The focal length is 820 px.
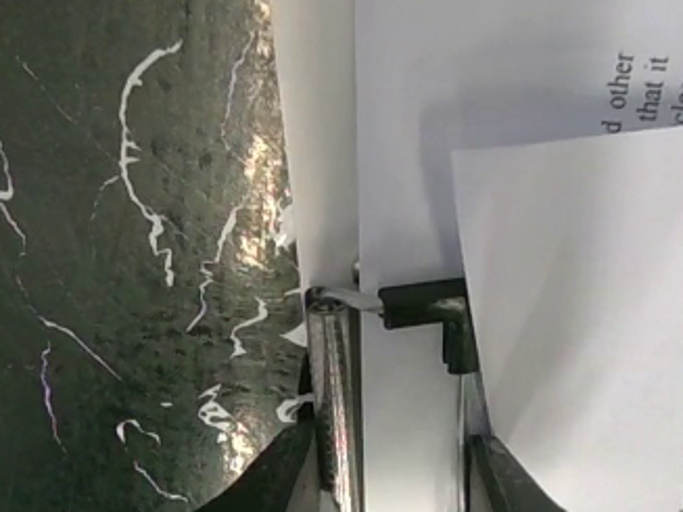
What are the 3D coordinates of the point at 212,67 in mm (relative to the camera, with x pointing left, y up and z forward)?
(18, 26, 120)

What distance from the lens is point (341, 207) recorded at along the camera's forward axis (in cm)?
12.6

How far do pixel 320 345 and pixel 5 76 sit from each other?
2.44 inches

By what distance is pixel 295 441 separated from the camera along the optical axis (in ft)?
0.421

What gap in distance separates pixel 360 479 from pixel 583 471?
0.138 ft

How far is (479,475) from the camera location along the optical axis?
0.113 metres

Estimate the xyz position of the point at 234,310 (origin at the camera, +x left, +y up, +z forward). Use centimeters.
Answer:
(1.8, -0.9, 14.0)

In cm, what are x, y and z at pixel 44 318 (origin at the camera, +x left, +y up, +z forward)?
(5.1, -1.1, 14.6)

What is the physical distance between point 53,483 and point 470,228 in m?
0.103

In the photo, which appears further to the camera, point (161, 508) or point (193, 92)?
point (161, 508)

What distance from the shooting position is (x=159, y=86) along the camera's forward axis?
0.402 feet

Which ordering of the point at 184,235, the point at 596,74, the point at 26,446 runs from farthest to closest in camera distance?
the point at 26,446, the point at 184,235, the point at 596,74

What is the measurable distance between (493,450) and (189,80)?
7.3 centimetres

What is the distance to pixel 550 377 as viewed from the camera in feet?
0.444

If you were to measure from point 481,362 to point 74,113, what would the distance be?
0.074 metres

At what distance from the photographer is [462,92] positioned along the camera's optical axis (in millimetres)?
114

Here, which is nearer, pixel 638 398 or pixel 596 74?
pixel 596 74

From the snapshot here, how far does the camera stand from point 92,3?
0.118 meters

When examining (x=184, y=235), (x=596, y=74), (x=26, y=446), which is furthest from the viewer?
(x=26, y=446)

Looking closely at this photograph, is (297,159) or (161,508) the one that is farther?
(161,508)

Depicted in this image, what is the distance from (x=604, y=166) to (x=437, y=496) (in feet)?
0.235

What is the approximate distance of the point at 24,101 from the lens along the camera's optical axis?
0.127m

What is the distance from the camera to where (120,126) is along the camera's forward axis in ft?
0.415
